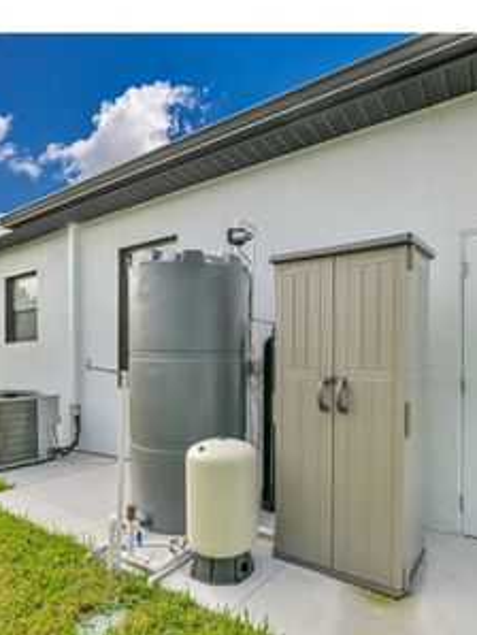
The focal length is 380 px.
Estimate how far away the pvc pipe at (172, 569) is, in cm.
233.4
